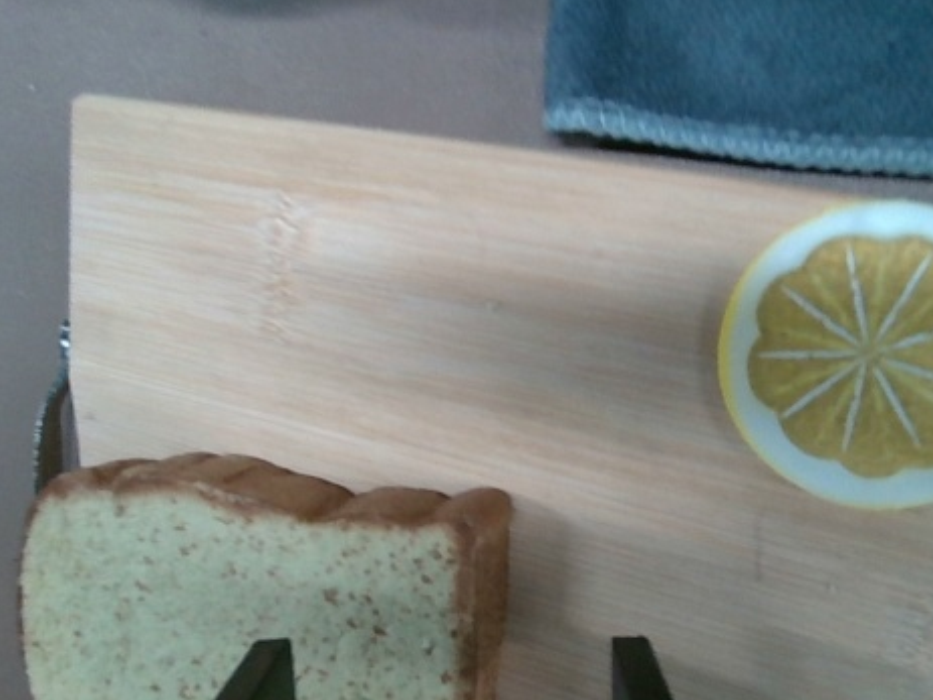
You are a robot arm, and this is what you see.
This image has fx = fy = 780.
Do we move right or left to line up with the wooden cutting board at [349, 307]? left
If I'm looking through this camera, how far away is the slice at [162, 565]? 20.1 cm
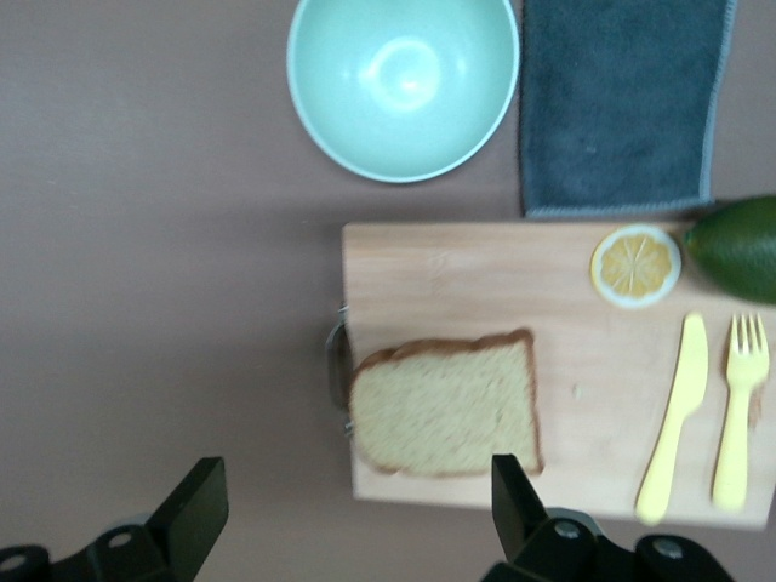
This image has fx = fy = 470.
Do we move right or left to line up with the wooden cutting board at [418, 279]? right
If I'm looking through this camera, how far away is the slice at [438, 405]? 35.5 cm
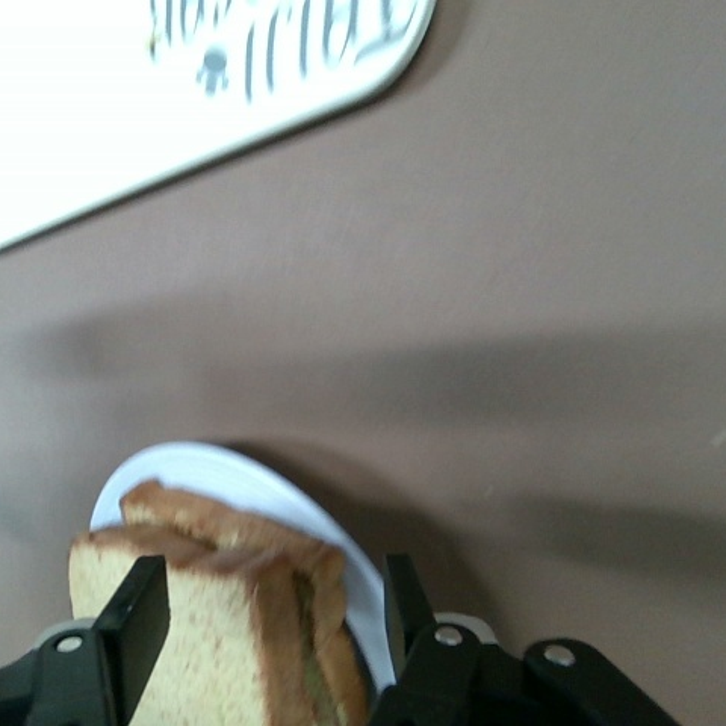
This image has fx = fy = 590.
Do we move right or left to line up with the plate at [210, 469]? left
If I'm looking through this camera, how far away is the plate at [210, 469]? 24.9 cm
